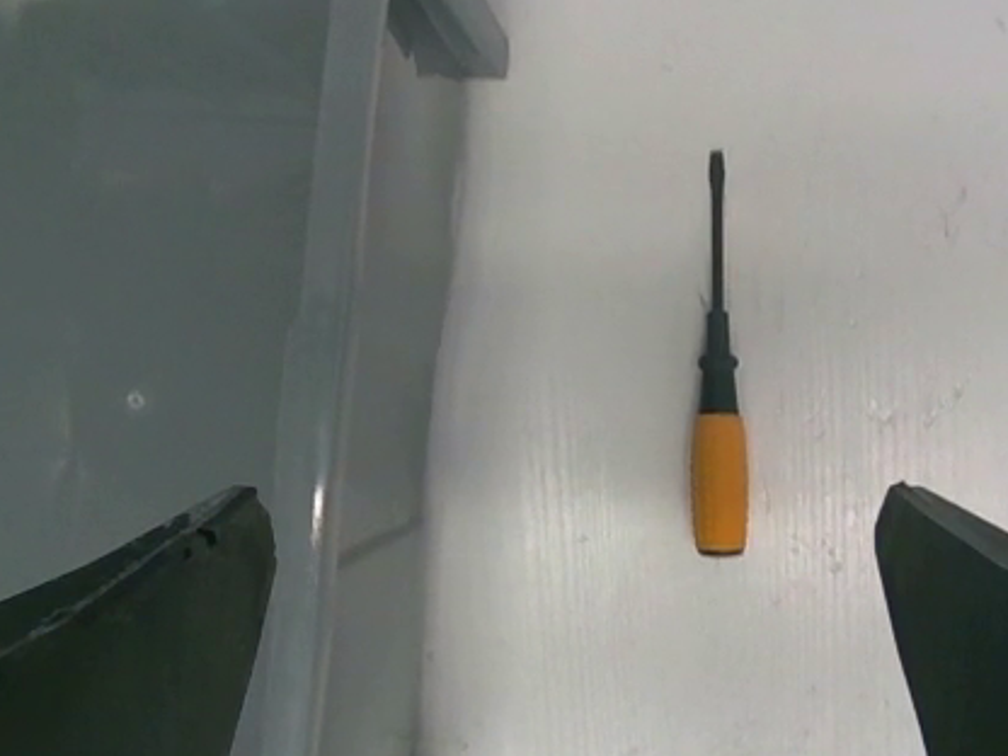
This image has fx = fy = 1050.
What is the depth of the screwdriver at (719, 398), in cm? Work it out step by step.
Actual span ≈ 16.1 cm
Edge pixels: (719, 151), (719, 556)
Span in pixels = 556 − 151 = 405 px
Distance from the camera = focal length × actual span / span in pixels = 1050 × 16.1 / 405 = 41.7 cm
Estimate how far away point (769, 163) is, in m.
0.422
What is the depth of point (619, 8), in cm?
42.9
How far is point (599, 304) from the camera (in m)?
0.428
